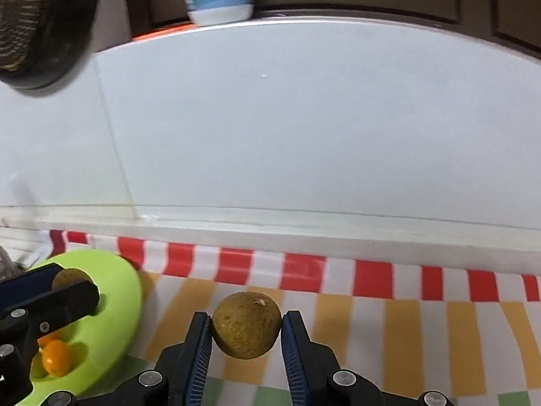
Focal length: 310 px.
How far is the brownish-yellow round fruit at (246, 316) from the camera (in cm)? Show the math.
Physical size ≈ 2.6 cm
Opposite edges: (246, 291), (246, 359)
Apparent size = 359 - 291 = 68 px
Distance = focal length * physical size / apparent size = 310 * 2.6 / 68 = 11.9 cm
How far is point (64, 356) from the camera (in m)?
0.225
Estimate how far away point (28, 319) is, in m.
0.101
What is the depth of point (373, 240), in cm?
29.0
